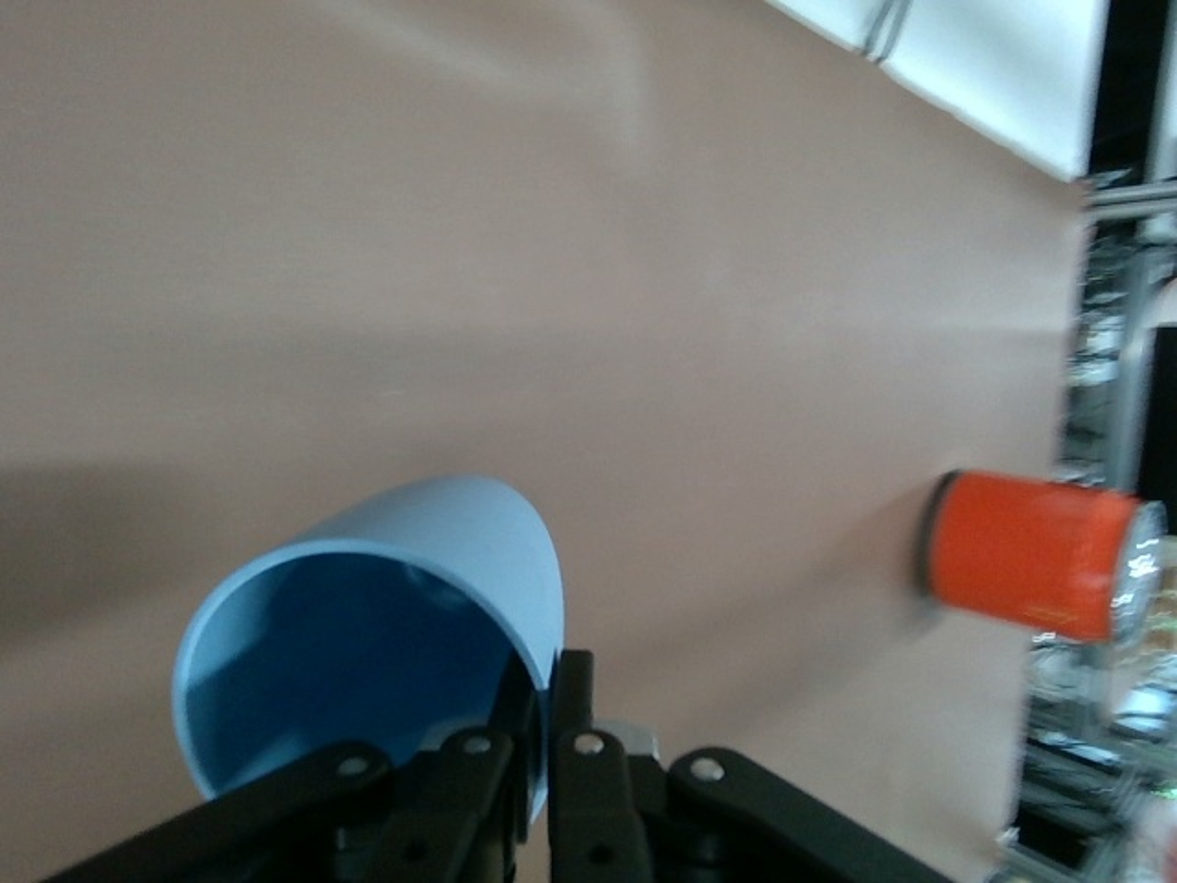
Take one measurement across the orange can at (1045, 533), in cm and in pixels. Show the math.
Real size: about 16.8 cm
Edges: (1027, 624), (1056, 482)
Size in the image = sqrt((1056 - 1027)^2 + (624 - 482)^2) = 145 px
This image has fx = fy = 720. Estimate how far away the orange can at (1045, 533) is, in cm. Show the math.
Distance = focal length * real size / size in the image = 720 * 16.8 / 145 = 83.4 cm
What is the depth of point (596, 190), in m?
0.463
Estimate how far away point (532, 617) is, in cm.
14.5
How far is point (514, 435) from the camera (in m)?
0.441
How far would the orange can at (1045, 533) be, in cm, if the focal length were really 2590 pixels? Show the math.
Distance = focal length * real size / size in the image = 2590 * 16.8 / 145 = 300.1 cm
